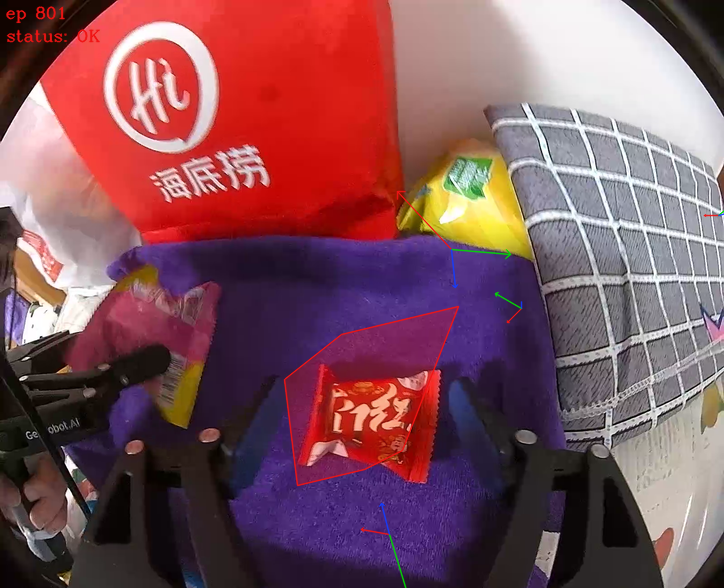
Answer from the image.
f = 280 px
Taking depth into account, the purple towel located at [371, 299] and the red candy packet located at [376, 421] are 2.9 in apart.
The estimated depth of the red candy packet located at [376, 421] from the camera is 4.5 in.
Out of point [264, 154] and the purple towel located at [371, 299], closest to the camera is point [264, 154].
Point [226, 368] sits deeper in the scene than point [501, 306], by 1.0 in.
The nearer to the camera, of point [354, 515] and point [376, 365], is point [354, 515].
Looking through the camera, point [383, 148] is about 4.8 in away.
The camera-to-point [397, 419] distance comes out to 4.5 in.
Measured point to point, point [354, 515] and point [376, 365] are 3.2 in apart.
